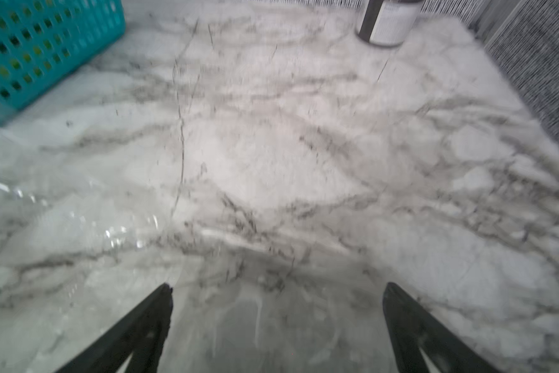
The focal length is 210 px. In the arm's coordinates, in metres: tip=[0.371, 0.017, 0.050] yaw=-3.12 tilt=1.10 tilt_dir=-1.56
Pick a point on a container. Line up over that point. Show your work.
Container: at (390, 10)
Spot straight below the gripper: (277, 309)
Gap right in the image ~ 0.124 m
Gap up in the image ~ 0.272 m
Image right, in the arm's axes = (cos(yaw), sin(yaw)) = (cos(-3.12), sin(-3.12)) = (-1.000, -0.022)
Image up, in the arm's axes = (-sin(yaw), cos(yaw)) = (0.022, -1.000)
Move = gap right * image right + gap up * image up = 0.124 * (-1.000, -0.022) + 0.272 * (0.022, -1.000) = (-0.118, -0.275) m
Goal = tip + move = (0.371, 0.017) + (-0.118, -0.275) = (0.253, -0.258) m
Length of the move = sqrt((-0.118)**2 + (-0.275)**2) = 0.299 m
Lined up already (within 0.02 m)? 0.299 >= 0.02, so no
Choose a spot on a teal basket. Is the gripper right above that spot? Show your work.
Teal basket: at (44, 31)
Spot straight below the gripper: (277, 309)
Gap right in the image ~ -0.215 m
Gap up in the image ~ 0.194 m
Image right, in the arm's axes = (cos(yaw), sin(yaw)) = (cos(-3.12), sin(-3.12)) = (-1.000, -0.022)
Image up, in the arm's axes = (-sin(yaw), cos(yaw)) = (0.022, -1.000)
Move = gap right * image right + gap up * image up = -0.215 * (-1.000, -0.022) + 0.194 * (0.022, -1.000) = (0.219, -0.189) m
Goal = tip + move = (0.371, 0.017) + (0.219, -0.189) = (0.590, -0.172) m
Length of the move = sqrt(0.219**2 + (-0.189)**2) = 0.289 m
Lined up (within 0.02 m)? 0.289 >= 0.02, so no
